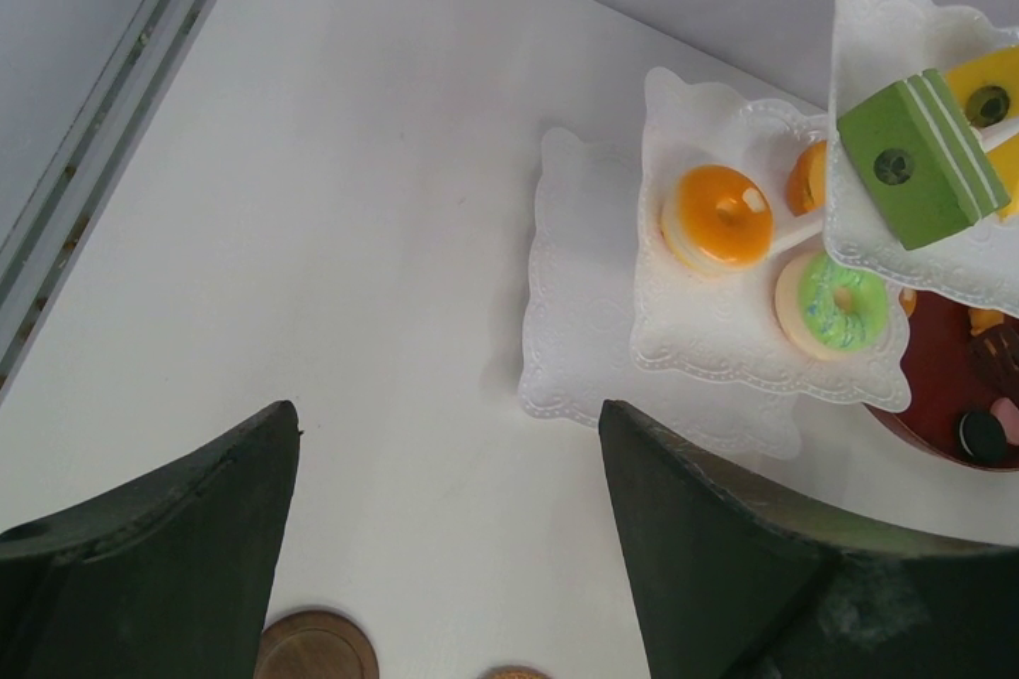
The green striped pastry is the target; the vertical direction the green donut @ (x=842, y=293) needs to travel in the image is up.
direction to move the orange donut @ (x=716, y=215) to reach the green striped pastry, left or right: right
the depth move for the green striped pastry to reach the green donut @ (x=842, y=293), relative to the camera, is farther
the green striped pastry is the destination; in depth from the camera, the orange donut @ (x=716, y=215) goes closer
